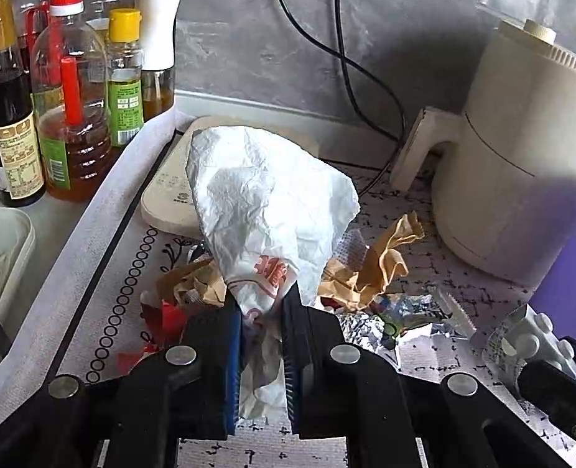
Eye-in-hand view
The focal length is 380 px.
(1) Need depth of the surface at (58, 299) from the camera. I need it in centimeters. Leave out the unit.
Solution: 26.3
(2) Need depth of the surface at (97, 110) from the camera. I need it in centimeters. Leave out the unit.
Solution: 32.9
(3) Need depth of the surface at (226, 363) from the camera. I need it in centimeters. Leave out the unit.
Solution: 7.9
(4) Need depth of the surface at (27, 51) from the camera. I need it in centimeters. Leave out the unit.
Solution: 32.1
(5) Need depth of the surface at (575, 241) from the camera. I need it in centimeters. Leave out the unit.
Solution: 24.8
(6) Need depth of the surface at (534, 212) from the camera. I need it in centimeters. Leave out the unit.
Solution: 32.7
